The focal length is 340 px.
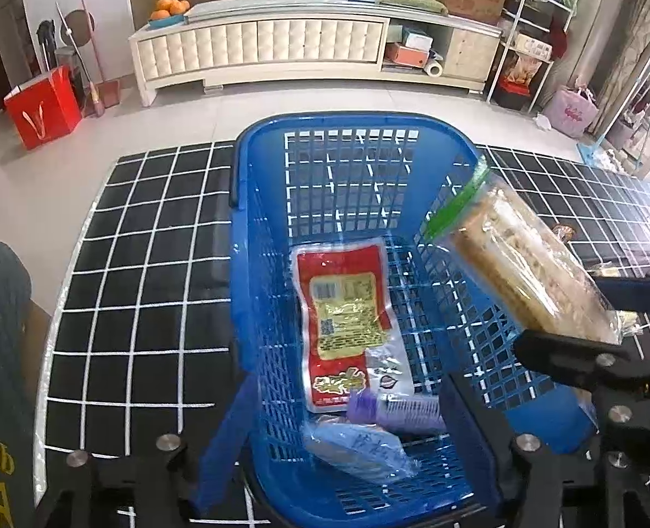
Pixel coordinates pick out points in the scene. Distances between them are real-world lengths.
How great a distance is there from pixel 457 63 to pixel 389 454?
5.433 feet

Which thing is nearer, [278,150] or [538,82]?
[278,150]

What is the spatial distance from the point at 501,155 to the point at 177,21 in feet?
4.423

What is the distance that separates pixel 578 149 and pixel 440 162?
1667mm

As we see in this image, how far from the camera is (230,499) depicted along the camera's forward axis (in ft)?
0.603

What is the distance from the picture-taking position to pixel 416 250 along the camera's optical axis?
30.5 centimetres

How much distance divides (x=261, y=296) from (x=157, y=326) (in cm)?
14.1

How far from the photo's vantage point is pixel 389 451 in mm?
158

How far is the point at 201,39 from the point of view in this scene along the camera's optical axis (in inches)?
42.67

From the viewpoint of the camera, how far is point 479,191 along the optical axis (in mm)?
121

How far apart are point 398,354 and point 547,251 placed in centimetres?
15.3

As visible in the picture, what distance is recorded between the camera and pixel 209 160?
0.384 meters

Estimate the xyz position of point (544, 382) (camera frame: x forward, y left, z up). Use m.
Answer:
(0.155, -0.127, -0.067)

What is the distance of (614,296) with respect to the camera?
119 millimetres

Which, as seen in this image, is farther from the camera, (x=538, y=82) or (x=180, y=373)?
(x=538, y=82)

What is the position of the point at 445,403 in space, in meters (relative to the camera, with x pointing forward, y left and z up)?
(0.100, -0.040, -0.047)

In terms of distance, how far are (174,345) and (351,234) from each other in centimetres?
19.1

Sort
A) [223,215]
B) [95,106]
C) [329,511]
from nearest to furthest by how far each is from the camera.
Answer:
[329,511] → [223,215] → [95,106]

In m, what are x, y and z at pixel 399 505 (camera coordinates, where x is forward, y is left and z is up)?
(0.097, -0.026, -0.087)

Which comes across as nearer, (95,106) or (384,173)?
(384,173)

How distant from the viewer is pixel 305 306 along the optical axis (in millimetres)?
258

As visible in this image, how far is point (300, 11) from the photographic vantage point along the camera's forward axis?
1058 millimetres

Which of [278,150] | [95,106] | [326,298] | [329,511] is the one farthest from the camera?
[95,106]
